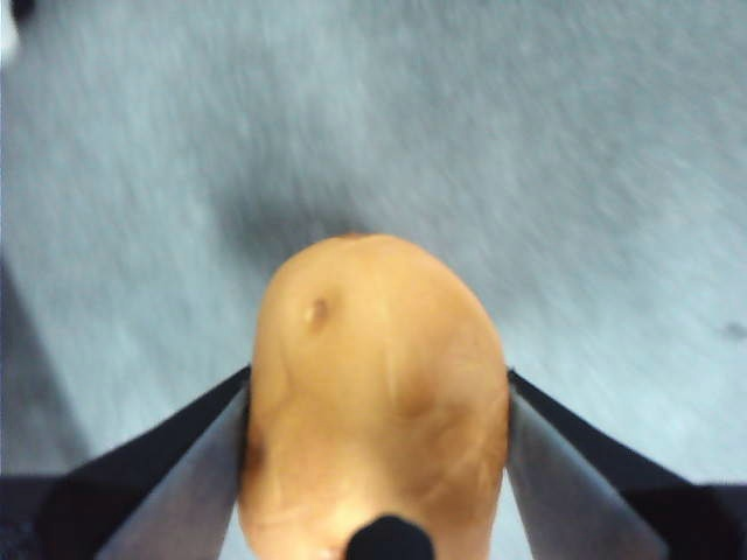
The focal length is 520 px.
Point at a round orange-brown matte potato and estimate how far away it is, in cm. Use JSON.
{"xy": [379, 408], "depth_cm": 9.0}
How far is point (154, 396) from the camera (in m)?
0.167
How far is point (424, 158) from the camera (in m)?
0.150
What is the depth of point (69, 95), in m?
0.153
